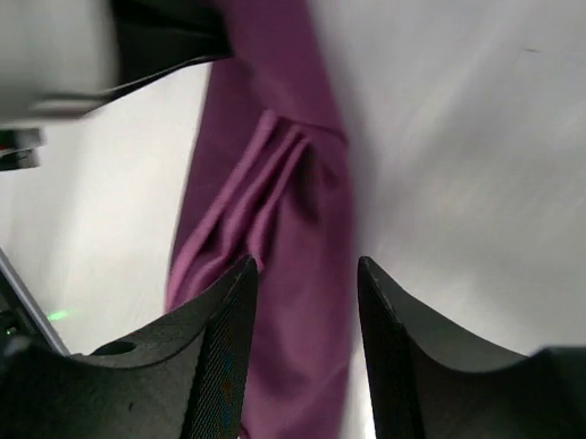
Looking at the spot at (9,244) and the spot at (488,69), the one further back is the spot at (9,244).
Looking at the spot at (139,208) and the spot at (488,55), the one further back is the spot at (139,208).
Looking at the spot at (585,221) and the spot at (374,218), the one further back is the spot at (374,218).
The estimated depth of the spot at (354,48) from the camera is seventeen centimetres.
